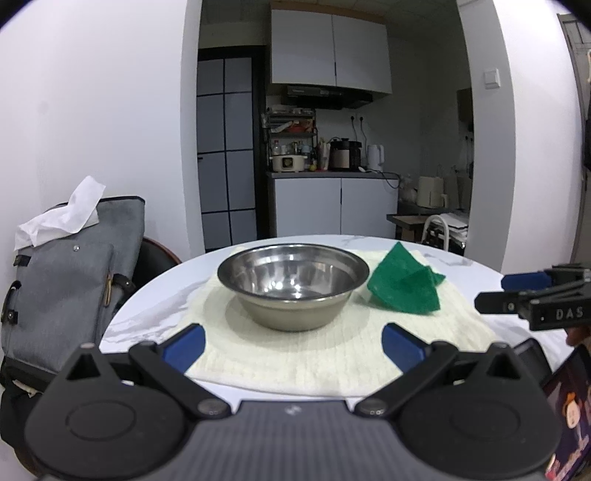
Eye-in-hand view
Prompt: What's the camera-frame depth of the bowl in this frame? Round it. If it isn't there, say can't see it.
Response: approx. 0.3 metres

